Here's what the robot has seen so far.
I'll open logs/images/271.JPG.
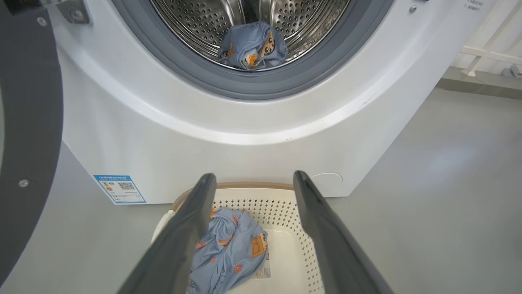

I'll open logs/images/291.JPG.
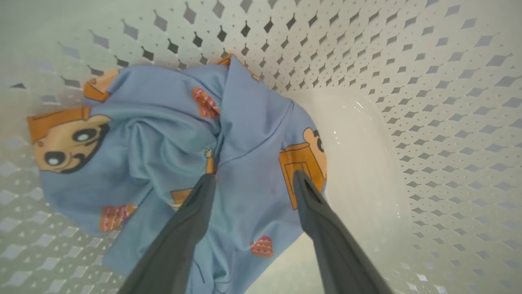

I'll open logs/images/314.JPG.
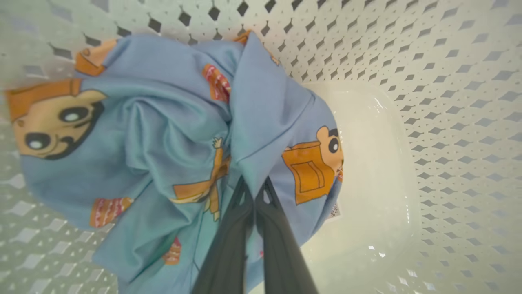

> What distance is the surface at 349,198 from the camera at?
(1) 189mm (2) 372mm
1
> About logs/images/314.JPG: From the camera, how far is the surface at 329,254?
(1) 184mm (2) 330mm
1
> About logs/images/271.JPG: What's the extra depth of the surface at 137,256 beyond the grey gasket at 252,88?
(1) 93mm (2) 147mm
1
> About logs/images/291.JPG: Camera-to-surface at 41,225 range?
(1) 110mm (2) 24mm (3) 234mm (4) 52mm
1
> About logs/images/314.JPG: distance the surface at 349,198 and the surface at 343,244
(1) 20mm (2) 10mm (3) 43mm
3
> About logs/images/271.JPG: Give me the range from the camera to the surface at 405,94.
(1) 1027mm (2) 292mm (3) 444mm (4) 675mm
2
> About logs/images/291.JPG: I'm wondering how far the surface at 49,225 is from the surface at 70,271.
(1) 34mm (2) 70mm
1
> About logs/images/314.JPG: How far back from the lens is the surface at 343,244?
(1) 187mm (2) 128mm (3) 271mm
1
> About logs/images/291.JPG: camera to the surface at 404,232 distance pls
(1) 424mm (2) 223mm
2
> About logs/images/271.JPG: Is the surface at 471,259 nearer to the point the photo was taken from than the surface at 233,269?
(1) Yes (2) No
2
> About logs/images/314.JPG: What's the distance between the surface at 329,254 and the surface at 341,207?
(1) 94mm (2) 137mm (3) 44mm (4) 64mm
3
